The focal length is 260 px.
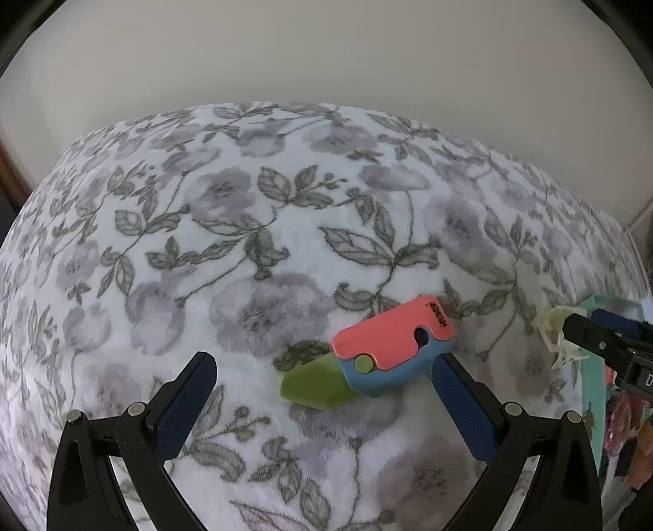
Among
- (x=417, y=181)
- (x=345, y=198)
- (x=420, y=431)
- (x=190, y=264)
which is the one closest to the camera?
(x=420, y=431)

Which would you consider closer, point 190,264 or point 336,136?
point 190,264

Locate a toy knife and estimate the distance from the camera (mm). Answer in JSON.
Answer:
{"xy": [387, 350], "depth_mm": 131}

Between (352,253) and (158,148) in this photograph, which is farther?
(158,148)

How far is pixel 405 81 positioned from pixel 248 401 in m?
0.39

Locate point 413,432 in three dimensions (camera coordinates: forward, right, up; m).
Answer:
(0.123, 0.053, -0.099)

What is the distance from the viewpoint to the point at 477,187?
23.5 centimetres

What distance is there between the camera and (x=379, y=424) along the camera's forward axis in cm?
12.6

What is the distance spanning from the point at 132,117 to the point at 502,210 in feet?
1.98

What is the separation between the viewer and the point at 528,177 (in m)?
0.27

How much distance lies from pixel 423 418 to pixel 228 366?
12.3 cm

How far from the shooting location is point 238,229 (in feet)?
0.62

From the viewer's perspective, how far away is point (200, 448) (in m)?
0.11

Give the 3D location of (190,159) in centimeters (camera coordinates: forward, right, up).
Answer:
(23.3, -14.6, 11.7)

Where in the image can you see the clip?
(555,333)

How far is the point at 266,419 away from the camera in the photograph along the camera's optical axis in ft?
0.41

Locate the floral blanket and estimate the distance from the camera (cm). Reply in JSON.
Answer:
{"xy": [240, 228], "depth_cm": 18.8}

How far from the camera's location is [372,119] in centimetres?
28.3

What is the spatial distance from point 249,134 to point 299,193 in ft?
0.40

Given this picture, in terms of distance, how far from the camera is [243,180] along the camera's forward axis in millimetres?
215
